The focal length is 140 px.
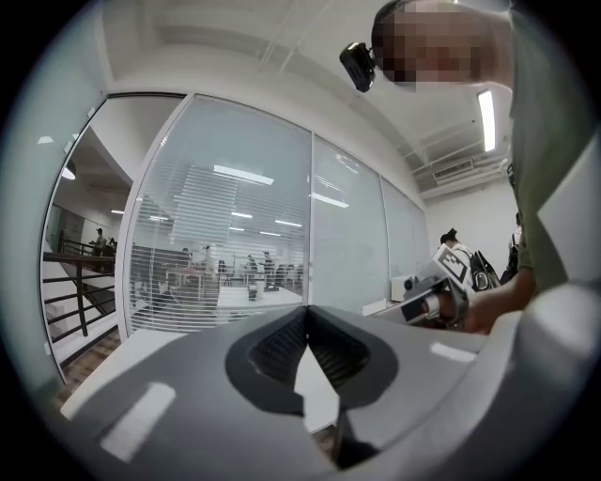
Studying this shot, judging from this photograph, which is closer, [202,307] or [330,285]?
[202,307]

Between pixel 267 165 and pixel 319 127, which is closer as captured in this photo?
pixel 267 165

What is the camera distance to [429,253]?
2.301m

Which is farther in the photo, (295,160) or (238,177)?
(295,160)

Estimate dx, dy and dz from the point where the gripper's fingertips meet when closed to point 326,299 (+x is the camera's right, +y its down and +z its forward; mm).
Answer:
(161, 374, 826)

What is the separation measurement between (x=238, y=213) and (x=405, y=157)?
3.290 metres

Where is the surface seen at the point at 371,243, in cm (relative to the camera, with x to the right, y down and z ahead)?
(66.2, 5.3, 127.3)

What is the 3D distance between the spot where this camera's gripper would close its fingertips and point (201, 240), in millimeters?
742

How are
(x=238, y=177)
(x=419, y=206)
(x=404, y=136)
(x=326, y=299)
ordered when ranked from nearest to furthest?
(x=238, y=177) → (x=326, y=299) → (x=404, y=136) → (x=419, y=206)

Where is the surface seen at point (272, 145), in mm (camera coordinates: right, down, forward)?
(-212, -674, 903)

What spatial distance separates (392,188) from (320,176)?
132.4 centimetres

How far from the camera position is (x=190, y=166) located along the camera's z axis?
62.3 centimetres

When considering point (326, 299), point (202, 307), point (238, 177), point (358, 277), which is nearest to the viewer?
point (202, 307)

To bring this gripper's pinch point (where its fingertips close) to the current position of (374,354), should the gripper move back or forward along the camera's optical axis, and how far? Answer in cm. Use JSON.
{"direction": "back", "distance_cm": 6.1}

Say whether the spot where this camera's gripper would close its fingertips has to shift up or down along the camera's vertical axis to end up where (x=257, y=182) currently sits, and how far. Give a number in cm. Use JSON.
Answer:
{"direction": "up", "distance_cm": 39.8}

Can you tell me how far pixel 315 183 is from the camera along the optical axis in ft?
3.403

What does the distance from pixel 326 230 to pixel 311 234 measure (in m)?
0.138

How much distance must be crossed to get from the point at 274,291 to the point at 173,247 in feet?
1.952

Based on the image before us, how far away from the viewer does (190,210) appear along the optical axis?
0.616m

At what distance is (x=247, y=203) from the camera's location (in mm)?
779

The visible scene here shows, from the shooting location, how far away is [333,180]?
1.144 metres

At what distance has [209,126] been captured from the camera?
686 millimetres

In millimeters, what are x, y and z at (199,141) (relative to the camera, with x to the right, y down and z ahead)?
(-629, -595, 652)

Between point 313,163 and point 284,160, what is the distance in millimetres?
252

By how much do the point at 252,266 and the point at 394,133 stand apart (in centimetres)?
302.8

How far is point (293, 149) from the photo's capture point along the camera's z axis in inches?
38.78

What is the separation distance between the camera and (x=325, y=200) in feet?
3.483
